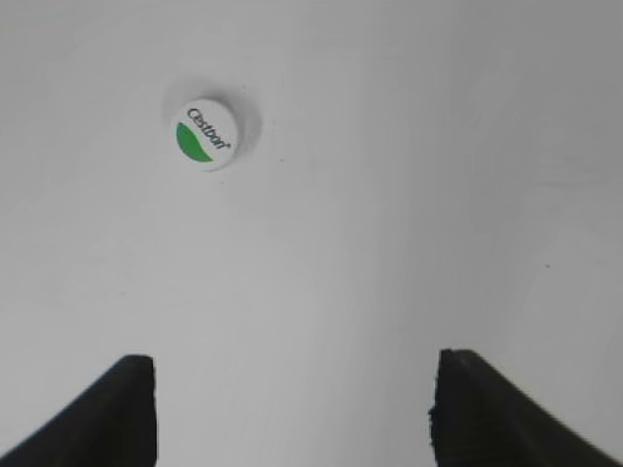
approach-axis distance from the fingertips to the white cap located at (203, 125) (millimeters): 162
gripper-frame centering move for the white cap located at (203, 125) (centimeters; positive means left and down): +3.6, -2.2
